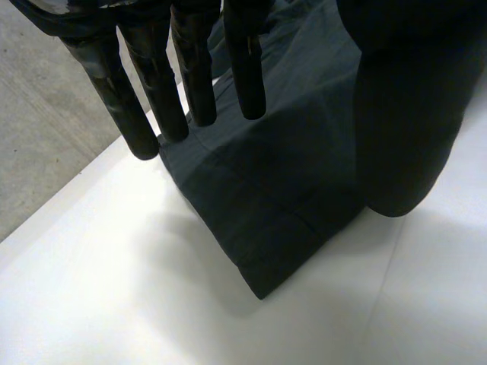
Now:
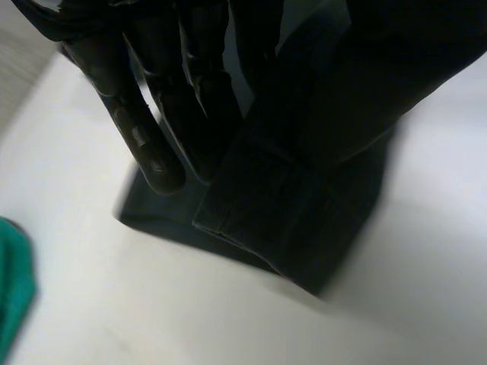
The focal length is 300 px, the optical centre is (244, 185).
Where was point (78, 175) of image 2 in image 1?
[115, 290]
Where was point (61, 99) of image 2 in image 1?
[117, 172]
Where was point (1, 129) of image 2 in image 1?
[36, 206]
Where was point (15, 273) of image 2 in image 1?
out of view
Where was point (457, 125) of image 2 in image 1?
out of view
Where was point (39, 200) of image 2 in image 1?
[28, 327]
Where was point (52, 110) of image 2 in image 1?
[102, 184]
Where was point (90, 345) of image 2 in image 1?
out of view
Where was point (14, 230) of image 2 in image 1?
out of view
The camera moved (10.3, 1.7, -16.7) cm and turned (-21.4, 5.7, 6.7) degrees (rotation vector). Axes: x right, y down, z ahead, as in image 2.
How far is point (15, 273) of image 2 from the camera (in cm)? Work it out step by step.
In image 1: out of view, so can't triangulate
Depth ~ 29.3 cm
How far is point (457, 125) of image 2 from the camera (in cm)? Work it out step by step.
In image 1: out of view, so can't triangulate
Depth ~ 16.8 cm
